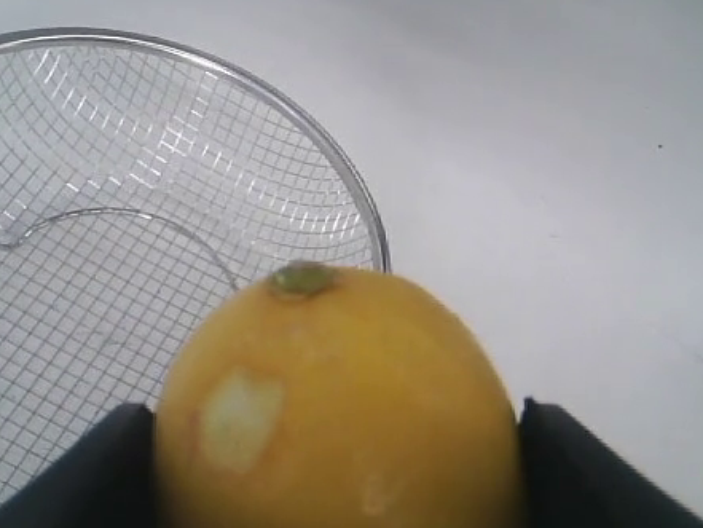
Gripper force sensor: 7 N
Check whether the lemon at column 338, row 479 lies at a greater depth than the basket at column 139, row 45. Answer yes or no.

No

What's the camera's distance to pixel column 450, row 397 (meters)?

0.102

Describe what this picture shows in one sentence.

A round yellow-orange fruit is held up close between two dark gripper fingers, with a silver wire mesh basket on a white surface behind it.

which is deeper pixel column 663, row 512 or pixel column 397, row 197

pixel column 397, row 197

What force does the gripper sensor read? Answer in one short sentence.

The gripper force sensor reads 7 N.

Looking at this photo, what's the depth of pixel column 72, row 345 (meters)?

0.302

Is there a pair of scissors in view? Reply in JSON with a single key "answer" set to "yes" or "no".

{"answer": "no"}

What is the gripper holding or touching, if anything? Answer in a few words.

A round yellow-orange fruit

